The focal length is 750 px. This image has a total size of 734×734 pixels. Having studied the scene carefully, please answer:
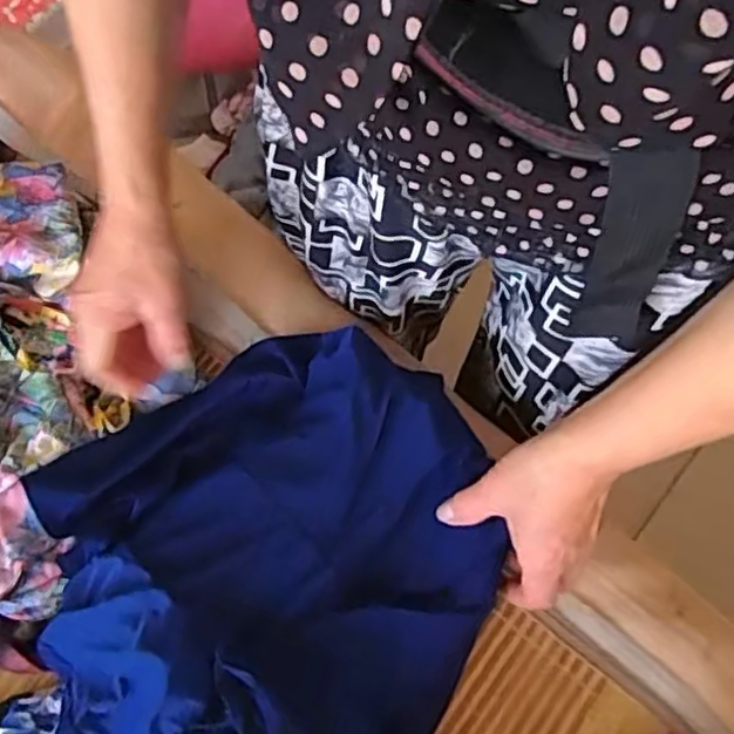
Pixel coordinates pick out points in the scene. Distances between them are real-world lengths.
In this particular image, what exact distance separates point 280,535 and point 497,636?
15.6 centimetres

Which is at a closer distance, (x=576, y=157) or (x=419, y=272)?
(x=576, y=157)

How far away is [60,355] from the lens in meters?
0.51

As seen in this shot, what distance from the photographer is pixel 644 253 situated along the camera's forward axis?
0.34m

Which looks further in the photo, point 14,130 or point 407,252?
point 14,130

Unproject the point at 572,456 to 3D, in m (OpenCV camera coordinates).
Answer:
(0.102, 0.044, 0.407)

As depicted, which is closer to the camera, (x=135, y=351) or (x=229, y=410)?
(x=135, y=351)

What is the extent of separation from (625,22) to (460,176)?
0.489 ft

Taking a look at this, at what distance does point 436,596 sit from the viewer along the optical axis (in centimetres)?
47.8

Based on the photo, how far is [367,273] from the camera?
0.51 m

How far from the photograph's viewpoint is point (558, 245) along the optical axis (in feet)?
1.15

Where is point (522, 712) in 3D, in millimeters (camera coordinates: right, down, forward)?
(91, 210, 491)

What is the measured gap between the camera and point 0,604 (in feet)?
1.44

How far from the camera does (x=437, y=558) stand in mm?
487

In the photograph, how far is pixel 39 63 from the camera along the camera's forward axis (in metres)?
0.64

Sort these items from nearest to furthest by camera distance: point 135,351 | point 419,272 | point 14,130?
point 135,351 < point 419,272 < point 14,130

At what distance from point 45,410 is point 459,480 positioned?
27.6cm

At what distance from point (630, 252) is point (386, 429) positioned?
0.21 metres

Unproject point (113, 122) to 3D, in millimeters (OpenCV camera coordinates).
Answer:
(-135, -130, 375)

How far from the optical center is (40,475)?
0.44 meters

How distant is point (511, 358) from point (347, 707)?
0.835ft

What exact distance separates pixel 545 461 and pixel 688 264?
0.12 meters

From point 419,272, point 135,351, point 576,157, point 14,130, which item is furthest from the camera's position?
point 14,130
